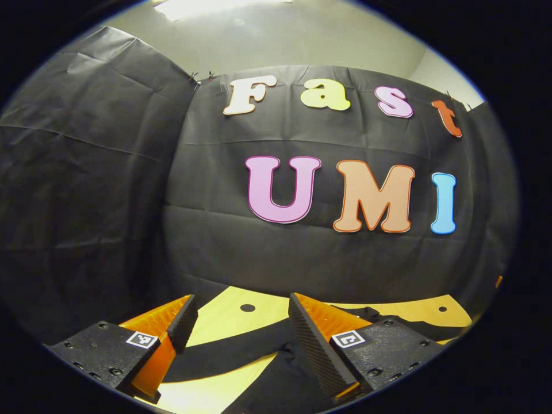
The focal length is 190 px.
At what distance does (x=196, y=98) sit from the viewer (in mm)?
843

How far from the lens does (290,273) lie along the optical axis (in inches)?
27.03

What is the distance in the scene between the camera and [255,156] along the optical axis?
2.470 feet

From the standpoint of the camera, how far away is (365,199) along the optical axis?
63.1cm

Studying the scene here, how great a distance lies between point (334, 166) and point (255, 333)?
69.0 centimetres

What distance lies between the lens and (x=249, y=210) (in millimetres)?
748

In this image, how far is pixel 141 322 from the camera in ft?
0.214

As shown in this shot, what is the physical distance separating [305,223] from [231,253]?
339mm

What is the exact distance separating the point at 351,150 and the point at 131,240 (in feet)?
3.191

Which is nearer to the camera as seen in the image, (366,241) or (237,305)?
(237,305)

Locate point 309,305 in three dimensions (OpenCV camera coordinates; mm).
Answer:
(28, 84, 119)

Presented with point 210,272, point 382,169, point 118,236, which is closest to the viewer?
point 118,236

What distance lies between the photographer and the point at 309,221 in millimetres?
679

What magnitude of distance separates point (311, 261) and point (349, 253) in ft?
0.503

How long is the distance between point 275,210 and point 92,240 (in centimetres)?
70.3

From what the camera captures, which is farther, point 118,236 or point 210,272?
point 210,272

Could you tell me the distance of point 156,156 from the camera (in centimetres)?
68.0

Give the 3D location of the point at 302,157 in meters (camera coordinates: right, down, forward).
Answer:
(0.108, -0.218, 0.692)

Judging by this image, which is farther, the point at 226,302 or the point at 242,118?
the point at 242,118

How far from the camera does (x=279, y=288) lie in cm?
69.3

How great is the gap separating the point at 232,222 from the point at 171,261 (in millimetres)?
423

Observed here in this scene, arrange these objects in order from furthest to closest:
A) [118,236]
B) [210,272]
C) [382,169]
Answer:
[210,272] → [382,169] → [118,236]

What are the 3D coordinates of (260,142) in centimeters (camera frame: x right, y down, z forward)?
(-6.1, -31.9, 75.2)
